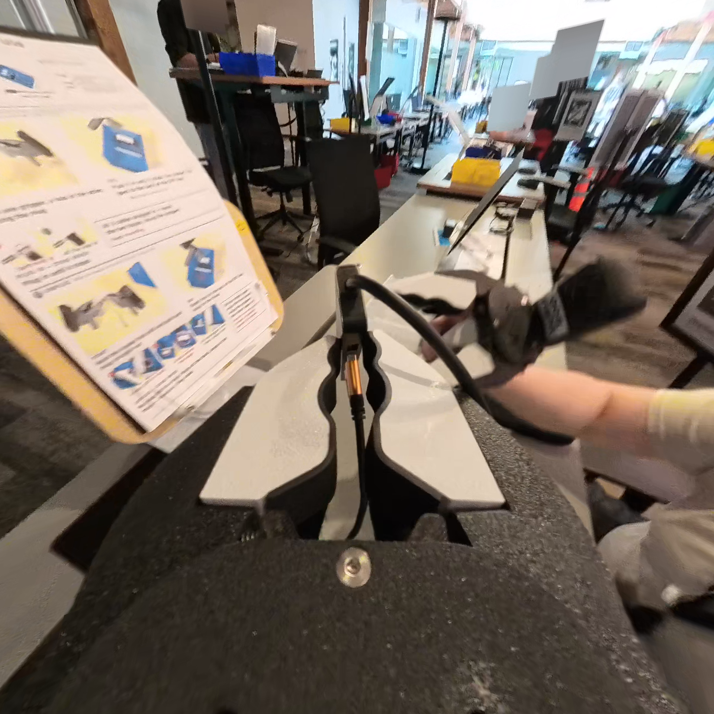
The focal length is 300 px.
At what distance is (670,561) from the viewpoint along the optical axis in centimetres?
39.4

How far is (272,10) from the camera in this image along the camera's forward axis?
4.909 m

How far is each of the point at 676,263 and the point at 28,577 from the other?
14.843ft

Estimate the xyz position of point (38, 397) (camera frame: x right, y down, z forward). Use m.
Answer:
(-1.561, 0.199, 1.466)

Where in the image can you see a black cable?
[421,324]

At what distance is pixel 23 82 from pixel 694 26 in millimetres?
6956

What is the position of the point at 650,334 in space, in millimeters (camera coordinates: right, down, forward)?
(2007, -154, 2048)

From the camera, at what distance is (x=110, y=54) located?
2012 mm

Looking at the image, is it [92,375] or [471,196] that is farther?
[471,196]

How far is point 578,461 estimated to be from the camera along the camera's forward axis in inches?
20.96

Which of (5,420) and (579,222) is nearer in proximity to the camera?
(5,420)

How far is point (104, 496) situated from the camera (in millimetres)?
450

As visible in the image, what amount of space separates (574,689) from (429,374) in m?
0.073

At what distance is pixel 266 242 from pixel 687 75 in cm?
585.6

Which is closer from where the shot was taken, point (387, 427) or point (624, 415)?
point (387, 427)

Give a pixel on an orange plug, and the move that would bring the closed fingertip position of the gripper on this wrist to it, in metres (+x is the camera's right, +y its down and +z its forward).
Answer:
[353,380], offset (0.000, 0.020, 0.005)

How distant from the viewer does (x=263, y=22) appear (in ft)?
16.328

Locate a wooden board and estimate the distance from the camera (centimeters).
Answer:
(255,255), 52.8 centimeters

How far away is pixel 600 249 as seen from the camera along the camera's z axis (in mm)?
3145

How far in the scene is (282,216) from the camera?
3035 millimetres

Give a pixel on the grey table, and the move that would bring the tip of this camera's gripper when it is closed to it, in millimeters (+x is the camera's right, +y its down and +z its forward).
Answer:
(405, 239), offset (224, -526, 1221)

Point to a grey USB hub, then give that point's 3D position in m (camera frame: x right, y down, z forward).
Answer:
(349, 301), at (-0.003, -0.022, 0.118)
